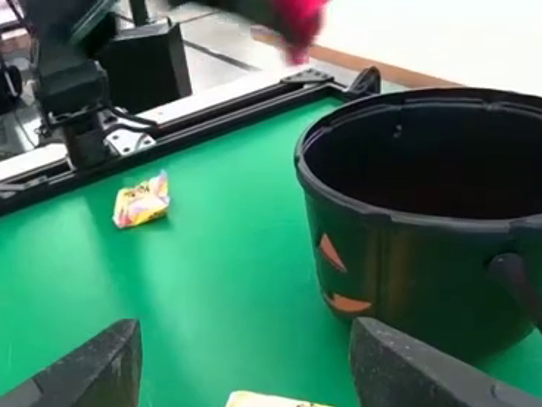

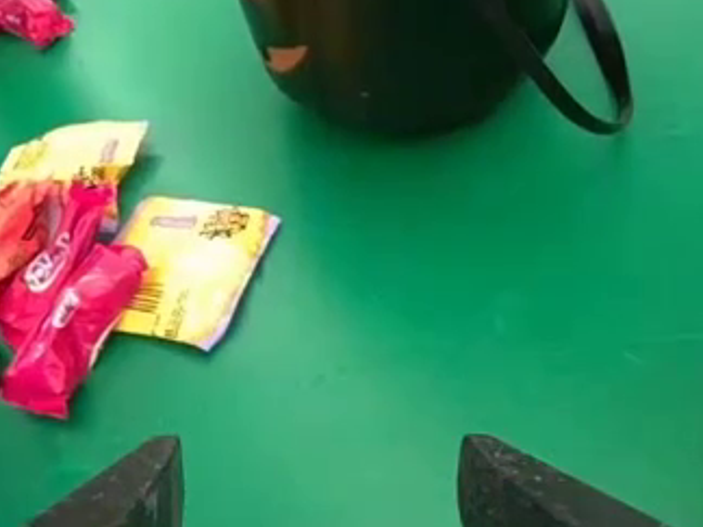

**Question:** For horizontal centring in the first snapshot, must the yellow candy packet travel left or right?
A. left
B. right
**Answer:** B

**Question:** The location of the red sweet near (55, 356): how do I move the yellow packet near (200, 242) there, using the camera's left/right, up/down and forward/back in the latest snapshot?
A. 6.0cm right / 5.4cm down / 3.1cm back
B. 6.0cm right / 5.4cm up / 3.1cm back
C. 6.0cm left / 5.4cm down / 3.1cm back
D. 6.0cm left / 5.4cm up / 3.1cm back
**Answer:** C

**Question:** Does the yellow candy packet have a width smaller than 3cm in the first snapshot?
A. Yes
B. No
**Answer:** B

